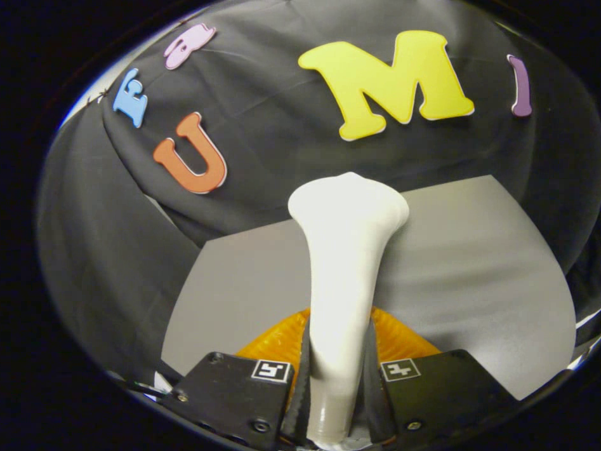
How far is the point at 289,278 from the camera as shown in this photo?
0.233 meters

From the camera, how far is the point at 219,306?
0.245m

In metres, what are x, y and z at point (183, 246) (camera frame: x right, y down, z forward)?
(-0.518, 0.096, 0.776)

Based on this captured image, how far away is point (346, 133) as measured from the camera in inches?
17.62

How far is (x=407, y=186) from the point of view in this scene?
20.20 inches

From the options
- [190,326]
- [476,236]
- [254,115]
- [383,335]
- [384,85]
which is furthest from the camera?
[254,115]

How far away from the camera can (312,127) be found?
0.454m

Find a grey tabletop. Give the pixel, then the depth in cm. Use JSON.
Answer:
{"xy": [475, 282], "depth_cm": 12.1}

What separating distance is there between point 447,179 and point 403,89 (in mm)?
320

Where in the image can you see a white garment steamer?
(341, 263)

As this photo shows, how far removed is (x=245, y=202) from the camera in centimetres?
65.1

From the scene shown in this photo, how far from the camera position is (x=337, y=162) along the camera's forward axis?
1.687 feet

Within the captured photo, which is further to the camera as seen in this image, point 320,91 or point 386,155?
point 386,155

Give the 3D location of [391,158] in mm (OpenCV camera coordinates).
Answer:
(228, -203, 468)

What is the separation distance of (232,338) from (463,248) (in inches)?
10.74

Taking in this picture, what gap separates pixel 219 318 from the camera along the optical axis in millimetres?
229

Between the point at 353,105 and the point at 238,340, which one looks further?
the point at 353,105

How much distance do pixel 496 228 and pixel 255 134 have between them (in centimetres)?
55.4

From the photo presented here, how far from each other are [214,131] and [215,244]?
365 mm
